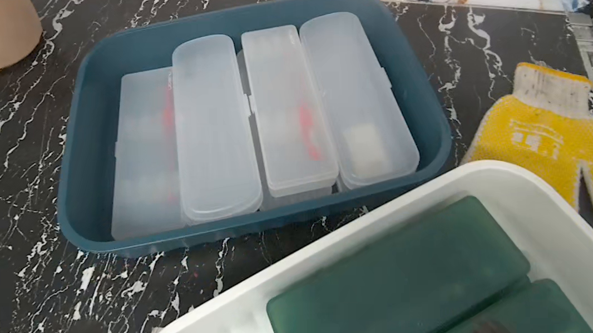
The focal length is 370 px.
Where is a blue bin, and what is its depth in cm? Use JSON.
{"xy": [138, 49], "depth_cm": 45.1}
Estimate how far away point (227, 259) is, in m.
0.359
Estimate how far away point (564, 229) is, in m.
0.287
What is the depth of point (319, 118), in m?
0.380
